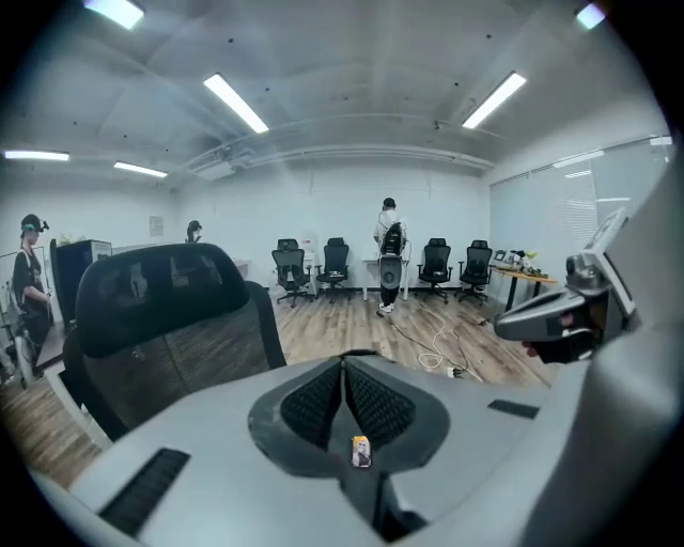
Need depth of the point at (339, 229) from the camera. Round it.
335 cm.

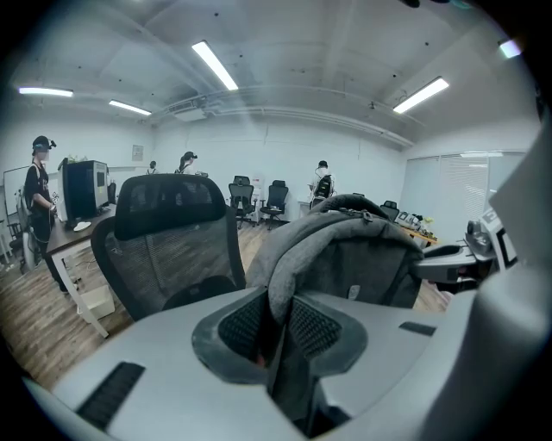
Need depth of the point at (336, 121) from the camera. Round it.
249 cm.

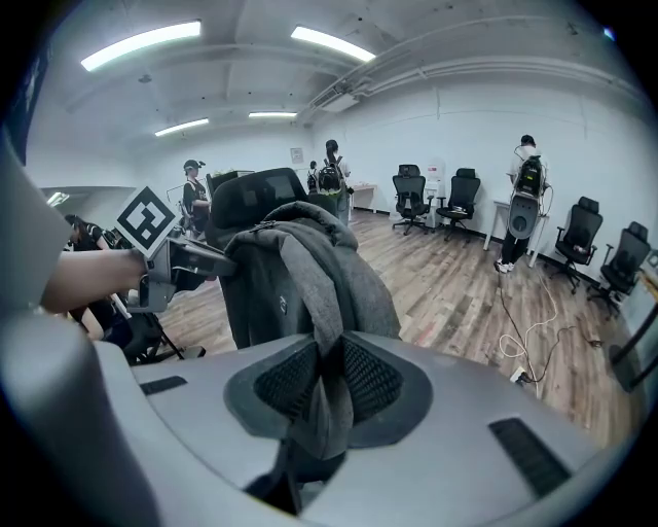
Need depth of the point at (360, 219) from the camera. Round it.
377 cm.

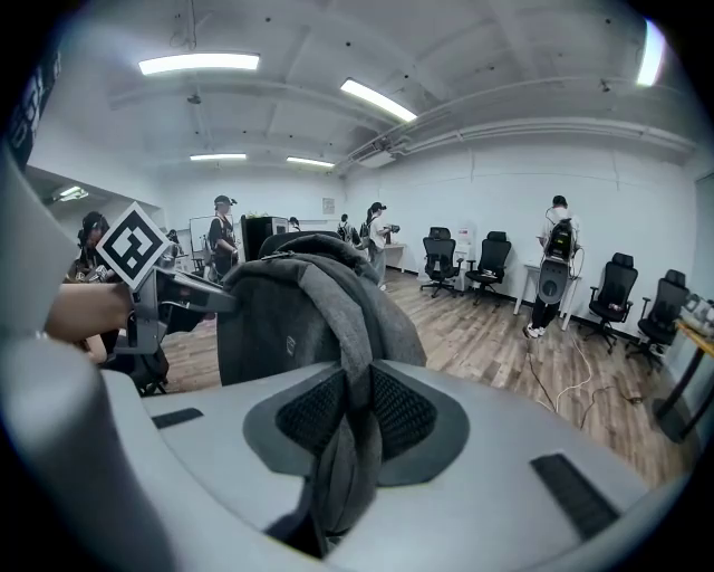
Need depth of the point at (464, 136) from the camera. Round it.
212 cm.

